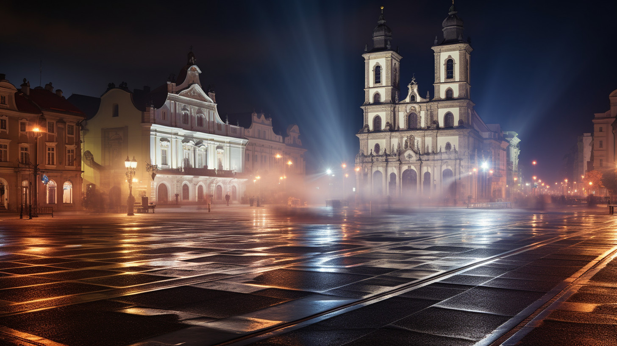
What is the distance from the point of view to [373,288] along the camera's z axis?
9.55m

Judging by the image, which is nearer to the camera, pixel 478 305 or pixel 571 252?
pixel 478 305

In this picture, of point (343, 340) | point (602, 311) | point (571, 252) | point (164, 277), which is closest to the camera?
point (343, 340)

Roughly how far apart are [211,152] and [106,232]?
55383mm

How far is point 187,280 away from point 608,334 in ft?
23.2

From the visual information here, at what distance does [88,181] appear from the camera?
70438 millimetres

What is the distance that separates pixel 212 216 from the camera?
40.6 meters

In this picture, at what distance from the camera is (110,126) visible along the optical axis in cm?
6988

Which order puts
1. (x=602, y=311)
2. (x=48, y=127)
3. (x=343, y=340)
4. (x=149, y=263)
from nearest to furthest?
(x=343, y=340) < (x=602, y=311) < (x=149, y=263) < (x=48, y=127)

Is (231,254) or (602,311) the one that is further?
(231,254)

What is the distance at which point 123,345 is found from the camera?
611cm

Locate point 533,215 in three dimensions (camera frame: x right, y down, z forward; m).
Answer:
(16.86, 3.19, 41.16)

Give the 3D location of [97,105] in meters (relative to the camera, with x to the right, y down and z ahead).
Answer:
(-29.95, -9.54, 78.12)

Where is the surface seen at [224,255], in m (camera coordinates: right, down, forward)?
(-2.23, 2.19, 14.66)

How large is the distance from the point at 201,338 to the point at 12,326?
254cm

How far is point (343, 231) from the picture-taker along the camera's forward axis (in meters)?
23.5

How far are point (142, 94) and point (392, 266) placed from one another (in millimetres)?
68705

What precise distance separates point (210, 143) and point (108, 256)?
6447cm

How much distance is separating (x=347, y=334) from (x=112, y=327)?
115 inches

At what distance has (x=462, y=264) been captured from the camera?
1273cm

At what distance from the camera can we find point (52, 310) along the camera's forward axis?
779 centimetres

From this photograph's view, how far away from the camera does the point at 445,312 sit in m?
7.75

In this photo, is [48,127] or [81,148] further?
[81,148]
